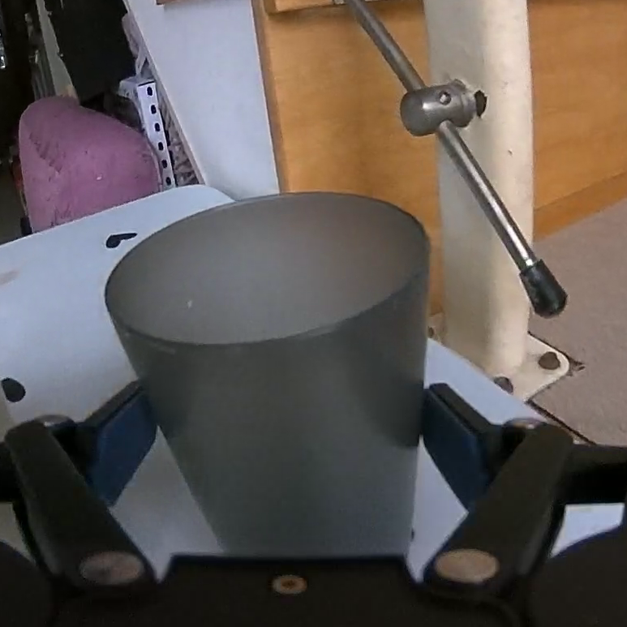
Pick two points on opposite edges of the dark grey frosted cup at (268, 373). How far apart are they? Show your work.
Actual size ≈ 5.6 cm
Opposite edges: (135, 369), (422, 379)
Apparent size = √((422 - 135)² + (379 - 369)²) = 287 px
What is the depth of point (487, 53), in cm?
25.0
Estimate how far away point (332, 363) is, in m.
0.101
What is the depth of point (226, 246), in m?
0.132
